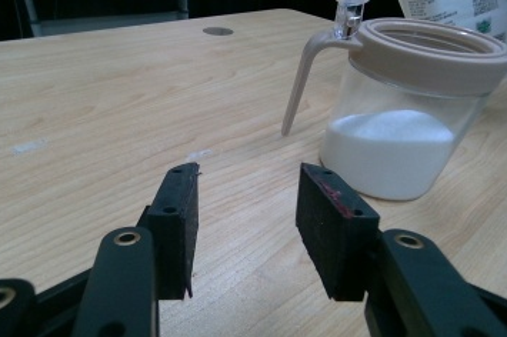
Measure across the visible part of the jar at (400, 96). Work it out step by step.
Actual size ~ 10.3 cm
Endpoints: (314, 37), (462, 138)
Size in the image = sqrt((462 - 314)**2 + (138 - 37)**2) = 179 px
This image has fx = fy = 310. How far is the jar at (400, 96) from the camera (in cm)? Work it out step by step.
Distance from the camera = focal length * actual size / size in the image = 310 * 10.3 / 179 = 17.8 cm
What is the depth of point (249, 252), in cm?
16.5
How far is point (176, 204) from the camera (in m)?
0.08
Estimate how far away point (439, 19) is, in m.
0.27
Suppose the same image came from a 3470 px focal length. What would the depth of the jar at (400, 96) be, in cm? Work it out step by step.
Distance from the camera = focal length * actual size / size in the image = 3470 * 10.3 / 179 = 199.7 cm
